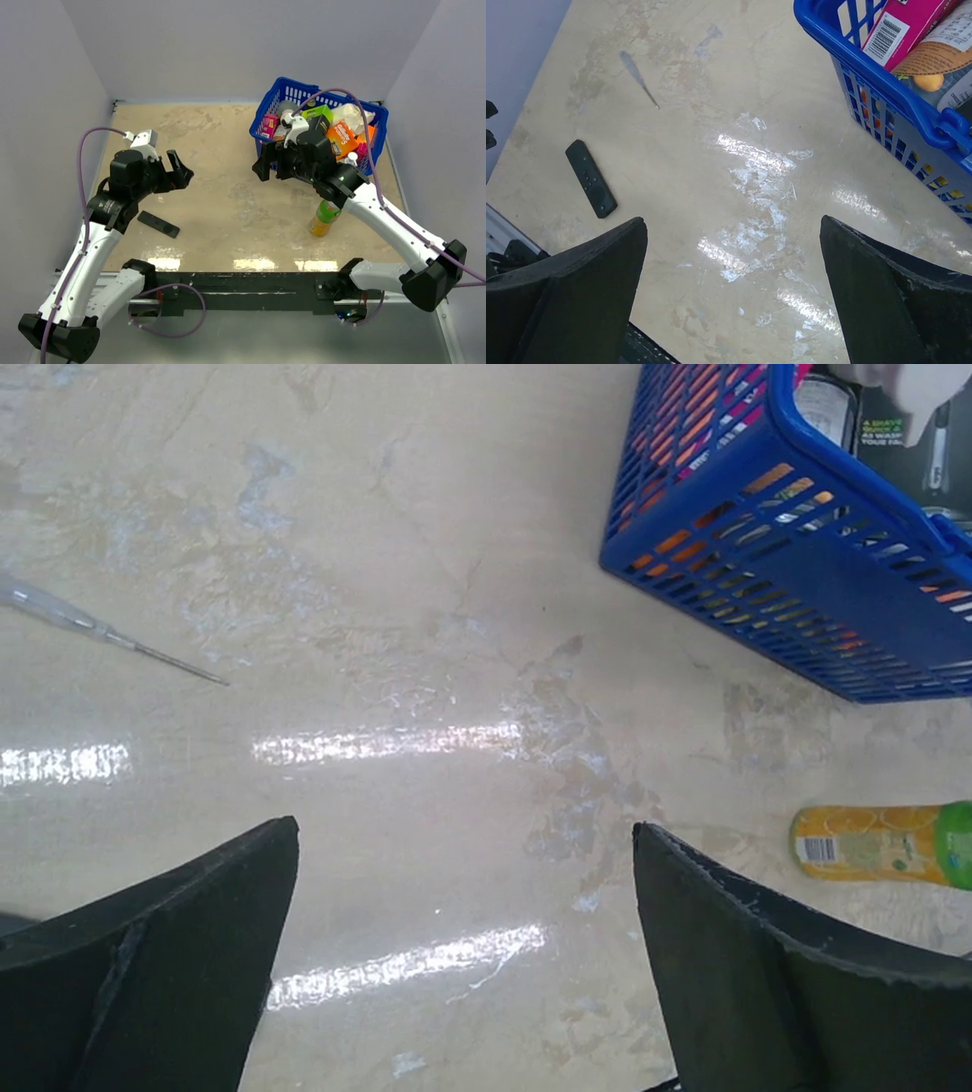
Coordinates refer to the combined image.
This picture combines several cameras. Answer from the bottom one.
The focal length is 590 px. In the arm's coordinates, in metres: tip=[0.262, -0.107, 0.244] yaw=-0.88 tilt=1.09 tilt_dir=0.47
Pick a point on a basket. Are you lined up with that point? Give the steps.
Basket: pixel (790, 561)
Where the gripper would land, going straight down: (324, 843)
Error right in the picture ≈ 0.272 m
Error up in the picture ≈ 0.185 m
Picture right, in the arm's axes = (cos(yaw), sin(yaw)) = (cos(-0.88), sin(-0.88)) = (0.637, -0.771)
Picture up, in the arm's axes = (-sin(yaw), cos(yaw)) = (0.771, 0.637)
Move = error right * picture right + error up * picture up = 0.272 * (0.637, -0.771) + 0.185 * (0.771, 0.637) = (0.316, -0.092) m
Goal = tip + move = (0.262, -0.107) + (0.316, -0.092) = (0.578, -0.199) m
Distance to move = sqrt(0.316^2 + (-0.092)^2) = 0.329 m
Lined up (within 0.02 m)? 0.329 >= 0.02, so no
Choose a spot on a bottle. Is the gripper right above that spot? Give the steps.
Bottle: pixel (866, 842)
Where the gripper would land, going straight down: (324, 843)
Error right in the picture ≈ 0.404 m
Error up in the picture ≈ 0.004 m
Picture right, in the arm's axes = (cos(yaw), sin(yaw)) = (cos(-0.88), sin(-0.88)) = (0.637, -0.771)
Picture up, in the arm's axes = (-sin(yaw), cos(yaw)) = (0.771, 0.637)
Move = error right * picture right + error up * picture up = 0.404 * (0.637, -0.771) + 0.004 * (0.771, 0.637) = (0.260, -0.309) m
Goal = tip + move = (0.262, -0.107) + (0.260, -0.309) = (0.522, -0.416) m
Distance to move = sqrt(0.260^2 + (-0.309)^2) = 0.404 m
Lined up (within 0.02 m)? 0.404 >= 0.02, so no
